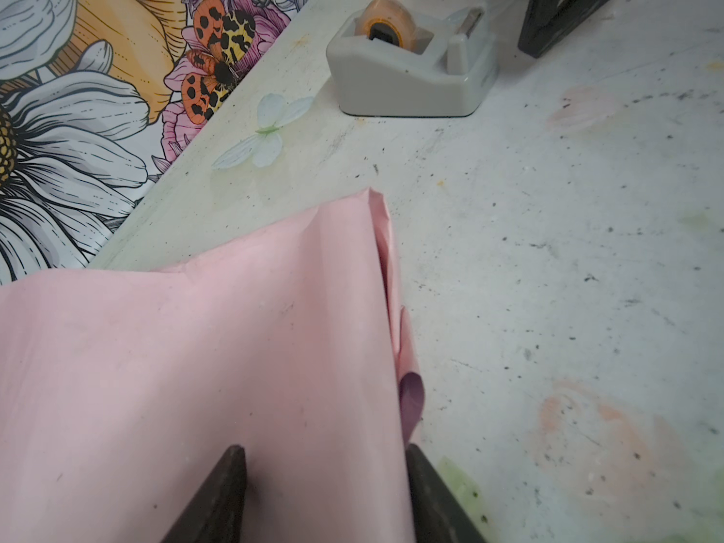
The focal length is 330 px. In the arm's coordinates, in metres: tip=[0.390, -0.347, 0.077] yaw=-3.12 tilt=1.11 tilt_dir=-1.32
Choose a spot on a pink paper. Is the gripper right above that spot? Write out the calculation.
Pink paper: pixel (124, 372)
Going straight down, the gripper lands at: (321, 468)
Error right in the picture ≈ -0.069 m
Error up in the picture ≈ 0.031 m
Picture right, in the arm's axes = (cos(yaw), sin(yaw)) = (cos(-3.12), sin(-3.12)) = (-1.000, -0.022)
Picture up, in the arm's axes = (-sin(yaw), cos(yaw)) = (0.022, -1.000)
Move = error right × picture right + error up × picture up = -0.069 × (-1.000, -0.022) + 0.031 × (0.022, -1.000) = (0.070, -0.029) m
Goal = tip + move = (0.390, -0.347) + (0.070, -0.029) = (0.460, -0.376) m
Distance to move = √(0.070² + (-0.029)²) = 0.076 m
Lined up (within 0.02 m)? 0.076 ≥ 0.02, so no
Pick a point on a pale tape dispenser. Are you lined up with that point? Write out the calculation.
Pale tape dispenser: pixel (411, 65)
Going straight down, the gripper lands at: (321, 468)
Error right in the picture ≈ 0.056 m
Error up in the picture ≈ 0.226 m
Picture right, in the arm's axes = (cos(yaw), sin(yaw)) = (cos(-3.12), sin(-3.12)) = (-1.000, -0.022)
Picture up, in the arm's axes = (-sin(yaw), cos(yaw)) = (0.022, -1.000)
Move = error right × picture right + error up × picture up = 0.056 × (-1.000, -0.022) + 0.226 × (0.022, -1.000) = (-0.051, -0.227) m
Goal = tip + move = (0.390, -0.347) + (-0.051, -0.227) = (0.339, -0.574) m
Distance to move = √((-0.051)² + (-0.227)²) = 0.233 m
Lined up (within 0.02 m)? 0.233 ≥ 0.02, so no
